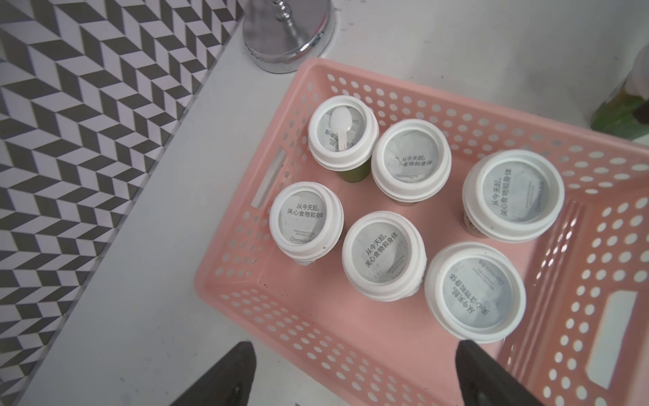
Prompt: gripper pushed 4 inches where it points... still short of the white-lidded yogurt cup @ [474, 288]?
Response: No

Prompt: Is the pointing axis of your fingers within 2 inches of the white-lidded yogurt cup @ [474, 288]?
Response: No

